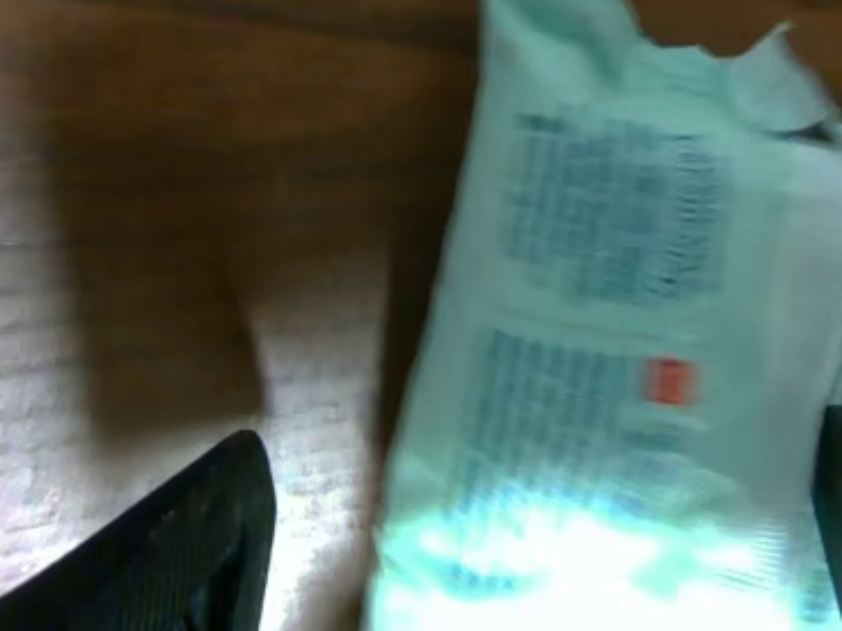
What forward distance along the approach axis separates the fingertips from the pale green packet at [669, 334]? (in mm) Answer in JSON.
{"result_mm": 9}

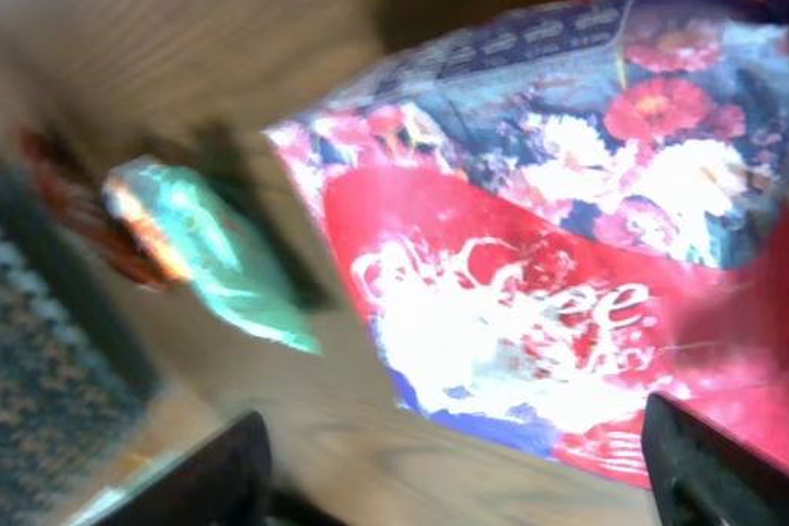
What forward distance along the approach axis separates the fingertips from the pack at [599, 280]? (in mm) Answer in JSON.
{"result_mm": 15}

